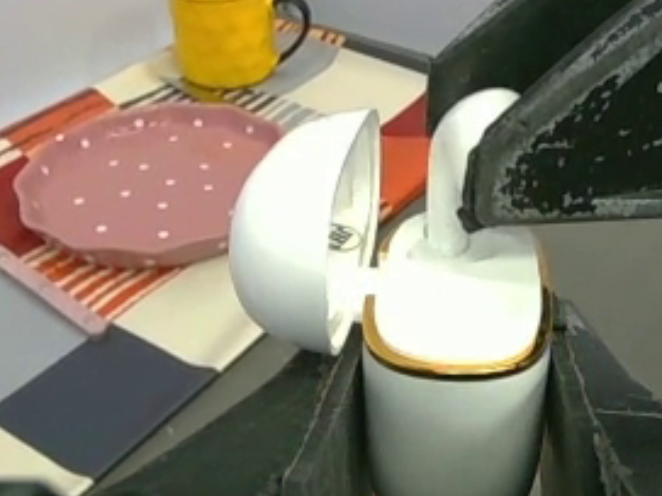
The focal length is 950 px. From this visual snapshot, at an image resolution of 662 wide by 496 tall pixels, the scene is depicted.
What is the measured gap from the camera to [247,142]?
750 mm

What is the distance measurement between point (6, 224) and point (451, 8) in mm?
476

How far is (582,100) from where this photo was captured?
11.5 centimetres

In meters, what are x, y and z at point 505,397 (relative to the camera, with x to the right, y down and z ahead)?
(0.019, 0.016, 0.105)

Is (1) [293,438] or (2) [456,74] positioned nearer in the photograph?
(1) [293,438]

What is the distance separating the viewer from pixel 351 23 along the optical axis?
1.019 meters

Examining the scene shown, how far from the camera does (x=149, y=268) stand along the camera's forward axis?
0.640 m

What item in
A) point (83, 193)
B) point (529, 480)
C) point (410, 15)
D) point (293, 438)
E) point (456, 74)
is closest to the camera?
point (293, 438)

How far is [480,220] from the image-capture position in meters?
0.123

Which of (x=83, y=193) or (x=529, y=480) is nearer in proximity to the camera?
(x=529, y=480)

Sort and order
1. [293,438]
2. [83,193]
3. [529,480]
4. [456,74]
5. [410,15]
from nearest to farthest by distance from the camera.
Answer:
[293,438] < [529,480] < [456,74] < [83,193] < [410,15]

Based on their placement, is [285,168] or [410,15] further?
[410,15]

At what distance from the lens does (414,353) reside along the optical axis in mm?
106

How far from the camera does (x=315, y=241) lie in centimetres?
10.6

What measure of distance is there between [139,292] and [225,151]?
0.162 meters

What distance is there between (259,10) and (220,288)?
28.9 centimetres

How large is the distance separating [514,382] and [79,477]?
17.34 inches

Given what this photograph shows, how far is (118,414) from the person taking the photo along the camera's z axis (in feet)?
1.778

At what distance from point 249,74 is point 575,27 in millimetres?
721

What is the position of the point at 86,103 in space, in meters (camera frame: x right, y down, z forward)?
(-0.201, -0.121, 0.816)

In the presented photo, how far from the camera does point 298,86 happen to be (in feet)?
2.750

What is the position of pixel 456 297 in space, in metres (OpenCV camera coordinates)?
(0.015, 0.006, 0.114)
